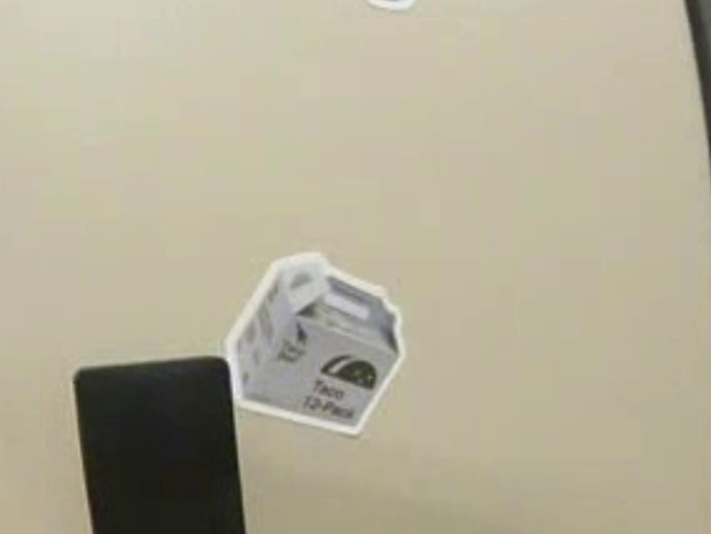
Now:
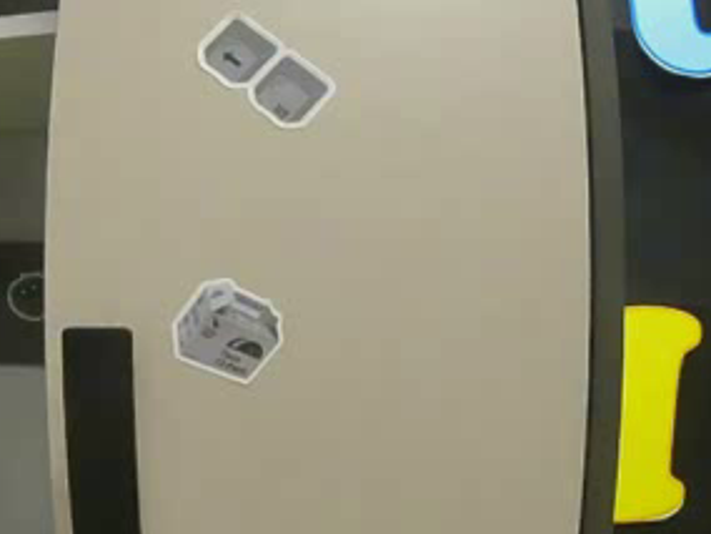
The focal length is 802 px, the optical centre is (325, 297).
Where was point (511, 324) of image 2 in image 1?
[628, 300]
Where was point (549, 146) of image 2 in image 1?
[655, 78]
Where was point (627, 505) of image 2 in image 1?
out of view
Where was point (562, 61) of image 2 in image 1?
out of view
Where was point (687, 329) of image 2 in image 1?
out of view
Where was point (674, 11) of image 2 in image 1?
out of view
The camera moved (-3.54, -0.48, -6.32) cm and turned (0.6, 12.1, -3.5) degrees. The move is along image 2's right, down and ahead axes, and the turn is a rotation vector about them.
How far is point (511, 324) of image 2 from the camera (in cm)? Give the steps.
Same point in image 1: (628, 300)
Lens distortion: too large to triangulate
Depth by eye ≈ 35.8 cm
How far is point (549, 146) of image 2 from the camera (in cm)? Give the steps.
Same point in image 1: (655, 78)
Lens distortion: too large to triangulate
Depth by eye ≈ 35.7 cm
